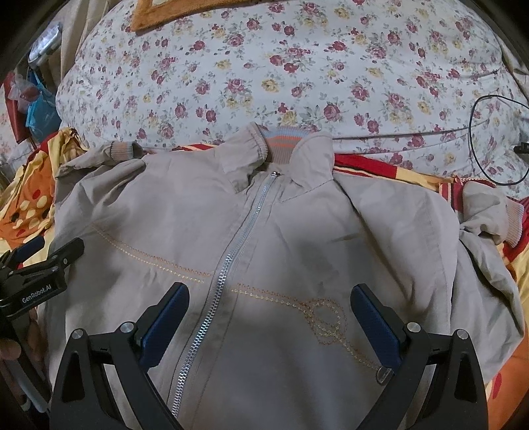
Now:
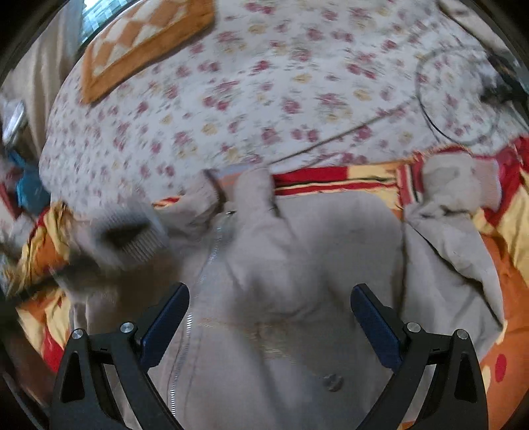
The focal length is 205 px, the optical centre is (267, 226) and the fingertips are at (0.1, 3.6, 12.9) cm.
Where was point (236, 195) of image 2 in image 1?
[294, 156]
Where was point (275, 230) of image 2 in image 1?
[336, 201]
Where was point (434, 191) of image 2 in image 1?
[474, 212]
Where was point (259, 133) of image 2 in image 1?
[322, 106]
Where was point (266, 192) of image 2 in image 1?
[330, 162]
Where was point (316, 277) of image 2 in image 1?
[372, 258]
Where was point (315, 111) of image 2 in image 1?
[381, 106]
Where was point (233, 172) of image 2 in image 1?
[289, 134]
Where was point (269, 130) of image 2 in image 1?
[334, 106]
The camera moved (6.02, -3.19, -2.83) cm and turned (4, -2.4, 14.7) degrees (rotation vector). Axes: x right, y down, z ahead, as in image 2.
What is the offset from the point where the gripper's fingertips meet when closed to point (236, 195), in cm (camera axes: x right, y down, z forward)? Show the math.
Match in image 1: (294, 156)
Lens distortion: small
With the camera's turn undone = (294, 156) rotated by (-4, 2.4, -14.7) degrees = (285, 166)
Parallax in x = 285 - 236 = 49 px
Pixels from centre = 285 - 267 = 18 px
Depth = (focal length · move right - pixels from centre · move ahead) / parallax = (205 · 6.02 - 18 · (-2.83)) / 49 = (1234.1 - (-50.94)) / 49 = 1285.04 / 49 = 26.2 cm
Right of the camera = (x - centre x) · depth / focal length = (236 - 267) · 26.2 / 205 = -4.0 cm
Down from the camera = (y - centre y) · depth / focal length = (195 - 226) · 26.2 / 205 = -4.0 cm
From the fingertips = (right, down, depth) - fingertips = (-4.0, -4.0, 26.2) - (0.1, 3.6, 12.9) = (-4.1, -7.6, 13.3) cm
Between the fingers? no
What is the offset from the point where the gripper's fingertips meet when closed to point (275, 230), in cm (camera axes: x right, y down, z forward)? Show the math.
Match in image 1: (336, 201)
Lens distortion: small
With the camera's turn undone = (336, 201) rotated by (-4, 2.4, -14.7) degrees = (338, 197)
Parallax in x = 338 - 275 = 63 px
Pixels from centre = 338 - 267 = 71 px
Depth = (focal length · move right - pixels from centre · move ahead) / parallax = (205 · 6.02 - 71 · (-2.83)) / 63 = (1234.1 - (-200.93)) / 63 = 1435.03 / 63 = 22.8 cm
Right of the camera = (x - centre x) · depth / focal length = (275 - 267) · 22.8 / 205 = 0.9 cm
Down from the camera = (y - centre y) · depth / focal length = (230 - 226) · 22.8 / 205 = 0.4 cm
From the fingertips = (right, down, depth) - fingertips = (0.9, 0.4, 22.8) - (0.1, 3.6, 12.9) = (0.8, -3.2, 9.9) cm
Between the fingers? no
